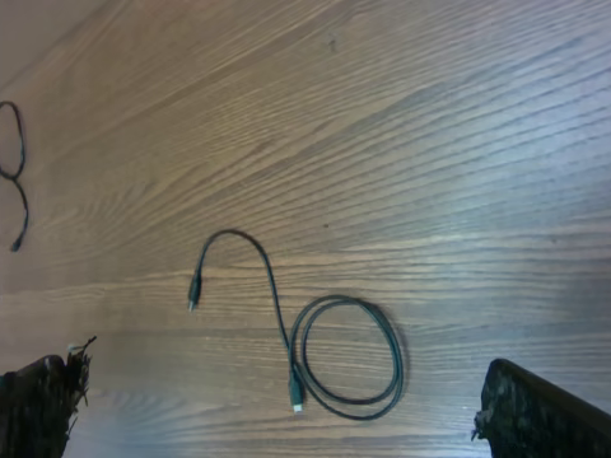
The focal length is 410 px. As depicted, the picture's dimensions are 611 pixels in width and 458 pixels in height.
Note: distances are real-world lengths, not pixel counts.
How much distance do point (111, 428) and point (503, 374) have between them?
67.8 centimetres

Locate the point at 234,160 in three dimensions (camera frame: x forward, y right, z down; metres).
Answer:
(0.445, -0.077, -0.074)

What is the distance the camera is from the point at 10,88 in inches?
27.51

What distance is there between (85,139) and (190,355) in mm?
351

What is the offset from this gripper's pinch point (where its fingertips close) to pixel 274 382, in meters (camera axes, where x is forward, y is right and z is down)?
(0.346, -0.029, 0.130)

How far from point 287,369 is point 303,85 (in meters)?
0.286

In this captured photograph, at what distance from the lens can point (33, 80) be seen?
0.655 metres

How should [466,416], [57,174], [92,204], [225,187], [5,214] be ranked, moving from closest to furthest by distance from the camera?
[466,416], [225,187], [92,204], [57,174], [5,214]

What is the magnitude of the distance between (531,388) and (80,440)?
0.783 m

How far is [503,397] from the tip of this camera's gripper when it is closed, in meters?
0.048

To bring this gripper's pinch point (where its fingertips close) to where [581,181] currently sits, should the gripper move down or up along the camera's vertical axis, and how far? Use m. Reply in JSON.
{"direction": "up", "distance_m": 0.067}

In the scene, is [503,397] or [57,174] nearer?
[503,397]

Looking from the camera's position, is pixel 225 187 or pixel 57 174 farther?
pixel 57 174

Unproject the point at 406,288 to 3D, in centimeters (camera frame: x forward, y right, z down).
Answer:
(35.7, 8.6, 5.0)

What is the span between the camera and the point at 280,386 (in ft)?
1.434

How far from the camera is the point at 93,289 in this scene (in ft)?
1.994

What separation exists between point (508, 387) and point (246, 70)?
0.407 metres

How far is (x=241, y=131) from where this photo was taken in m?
0.437

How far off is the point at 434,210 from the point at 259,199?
17.9cm

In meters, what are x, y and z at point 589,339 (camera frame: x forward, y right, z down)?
(0.293, 0.196, 0.076)

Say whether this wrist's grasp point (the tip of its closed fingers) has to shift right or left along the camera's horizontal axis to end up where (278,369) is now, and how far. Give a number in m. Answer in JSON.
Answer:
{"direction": "left", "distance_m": 0.024}

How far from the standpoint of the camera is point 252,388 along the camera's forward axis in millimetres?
457

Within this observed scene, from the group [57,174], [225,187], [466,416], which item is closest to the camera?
[466,416]

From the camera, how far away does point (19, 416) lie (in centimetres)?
7.2

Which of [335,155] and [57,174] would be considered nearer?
[335,155]

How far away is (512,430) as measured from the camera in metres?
0.087

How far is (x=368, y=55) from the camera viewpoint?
1.176ft
